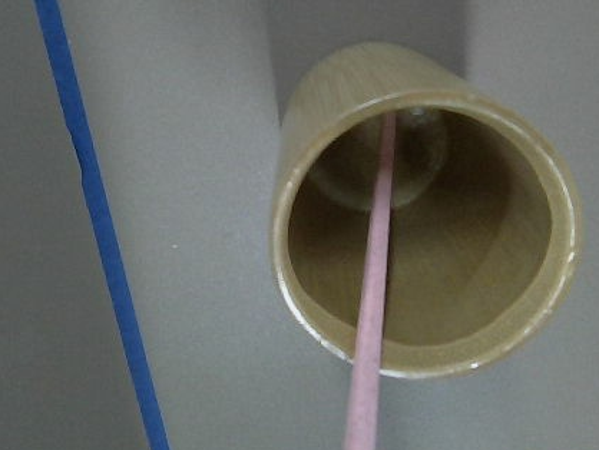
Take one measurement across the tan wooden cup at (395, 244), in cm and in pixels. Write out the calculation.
Real size ~ 7.4 cm
Edges: (329, 350), (488, 99)
Size in pixels = sqrt((488 - 329)**2 + (350 - 99)**2) = 297 px
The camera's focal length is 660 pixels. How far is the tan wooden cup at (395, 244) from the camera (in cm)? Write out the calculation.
Distance from the camera = focal length * real size / size in pixels = 660 * 7.4 / 297 = 16.4 cm
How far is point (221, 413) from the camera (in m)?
0.342
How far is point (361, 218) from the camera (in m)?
0.276
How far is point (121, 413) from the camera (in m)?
0.343
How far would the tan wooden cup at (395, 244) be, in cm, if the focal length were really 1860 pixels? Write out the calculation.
Distance from the camera = focal length * real size / size in pixels = 1860 * 7.4 / 297 = 46.3 cm
